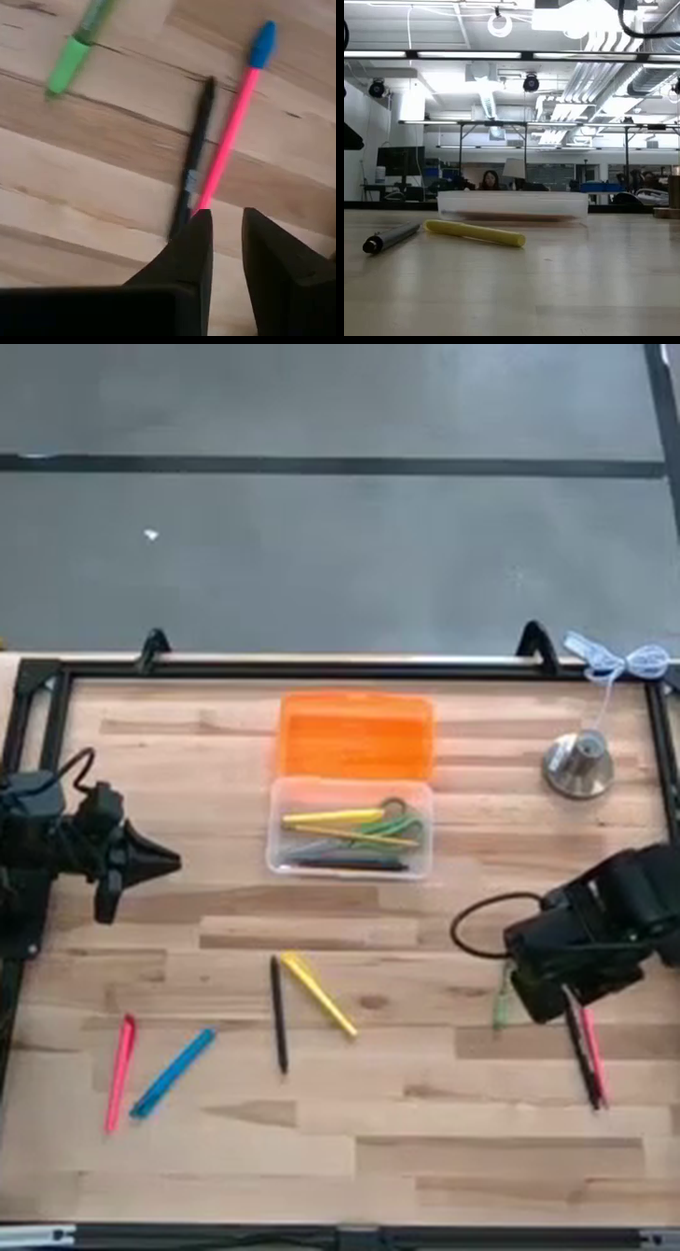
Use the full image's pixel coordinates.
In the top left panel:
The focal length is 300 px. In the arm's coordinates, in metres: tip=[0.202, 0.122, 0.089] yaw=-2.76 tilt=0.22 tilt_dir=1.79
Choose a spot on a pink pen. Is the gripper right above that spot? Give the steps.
Pink pen: at (232, 126)
Going straight down, the gripper lands at: (218, 108)
Offset right in the image ≈ 0.010 m
Offset up in the image ≈ -0.010 m
Image right, in the arm's axes = (cos(yaw), sin(yaw)) = (cos(-2.76), sin(-2.76)) = (-0.928, -0.372)
Image up, in the arm's axes = (-sin(yaw), cos(yaw)) = (0.372, -0.928)
Move = offset right × image right + offset up × image up = 0.010 × (-0.928, -0.372) + (-0.010) × (0.372, -0.928) = (-0.013, 0.006) m
Target = tip + move = (0.202, 0.122) + (-0.013, 0.006) = (0.189, 0.128) m
Length of the move = √((-0.013)² + 0.006²) = 0.014 m
Lined up (within 0.02 m)? 0.014 < 0.02, so yes
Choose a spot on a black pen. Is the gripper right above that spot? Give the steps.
Black pen: at (195, 153)
Going straight down, the gripper lands at: (218, 108)
Offset right in the image ≈ -0.015 m
Offset up in the image ≈ -0.031 m
Image right, in the arm's axes = (cos(yaw), sin(yaw)) = (cos(-2.76), sin(-2.76)) = (-0.928, -0.372)
Image up, in the arm's axes = (-sin(yaw), cos(yaw)) = (0.372, -0.928)
Move = offset right × image right + offset up × image up = -0.015 × (-0.928, -0.372) + (-0.031) × (0.372, -0.928) = (0.002, 0.034) m
Target = tip + move = (0.202, 0.122) + (0.002, 0.034) = (0.204, 0.156) m
Length of the move = √(0.002² + 0.034²) = 0.034 m
Lined up (within 0.02 m)? 0.034 ≥ 0.02, so no
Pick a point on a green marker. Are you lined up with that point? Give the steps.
Green marker: at (74, 51)
Going straight down, the gripper lands at: (218, 108)
Offset right in the image ≈ -0.083 m
Offset up in the image ≈ 0.037 m
Image right, in the arm's axes = (cos(yaw), sin(yaw)) = (cos(-2.76), sin(-2.76)) = (-0.928, -0.372)
Image up, in the arm's axes = (-sin(yaw), cos(yaw)) = (0.372, -0.928)
Move = offset right × image right + offset up × image up = -0.083 × (-0.928, -0.372) + 0.037 × (0.372, -0.928) = (0.091, -0.003) m
Target = tip + move = (0.202, 0.122) + (0.091, -0.003) = (0.293, 0.119) m
Length of the move = √(0.091² + (-0.003)²) = 0.091 m
Lined up (within 0.02 m)? 0.091 ≥ 0.02, so no
